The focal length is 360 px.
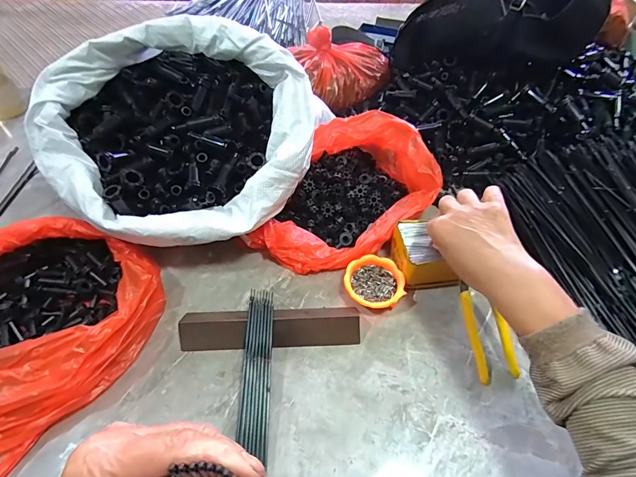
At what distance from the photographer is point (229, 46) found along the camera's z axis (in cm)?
50.2

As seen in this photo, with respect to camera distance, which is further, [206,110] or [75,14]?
[75,14]

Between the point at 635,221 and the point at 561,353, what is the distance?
0.306 metres

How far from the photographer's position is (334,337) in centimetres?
44.3

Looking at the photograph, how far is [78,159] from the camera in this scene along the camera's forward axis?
456mm

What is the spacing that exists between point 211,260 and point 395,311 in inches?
10.65

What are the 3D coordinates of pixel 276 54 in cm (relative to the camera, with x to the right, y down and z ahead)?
(-5.6, -25.0, 48.8)

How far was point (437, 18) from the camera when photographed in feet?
2.360

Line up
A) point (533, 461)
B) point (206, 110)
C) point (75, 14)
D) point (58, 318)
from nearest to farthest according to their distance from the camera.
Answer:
point (533, 461)
point (58, 318)
point (206, 110)
point (75, 14)

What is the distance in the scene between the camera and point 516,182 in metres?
0.554

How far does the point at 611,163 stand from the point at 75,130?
2.453 feet

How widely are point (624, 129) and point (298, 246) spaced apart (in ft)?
2.009

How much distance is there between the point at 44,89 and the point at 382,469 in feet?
1.986

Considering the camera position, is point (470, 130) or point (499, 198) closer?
point (499, 198)

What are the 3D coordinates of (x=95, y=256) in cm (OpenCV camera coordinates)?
(-30.7, 2.5, 49.5)

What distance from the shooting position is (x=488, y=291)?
1.123 feet

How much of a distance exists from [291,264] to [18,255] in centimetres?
36.8

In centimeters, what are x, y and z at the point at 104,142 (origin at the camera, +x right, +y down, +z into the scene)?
(-28.2, -12.7, 47.5)

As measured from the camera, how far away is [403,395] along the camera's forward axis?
406 mm

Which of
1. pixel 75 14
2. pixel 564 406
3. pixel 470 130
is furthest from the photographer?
pixel 75 14

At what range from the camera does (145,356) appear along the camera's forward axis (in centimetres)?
43.5

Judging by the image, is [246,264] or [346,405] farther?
[246,264]

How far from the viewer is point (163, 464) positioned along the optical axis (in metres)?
0.175
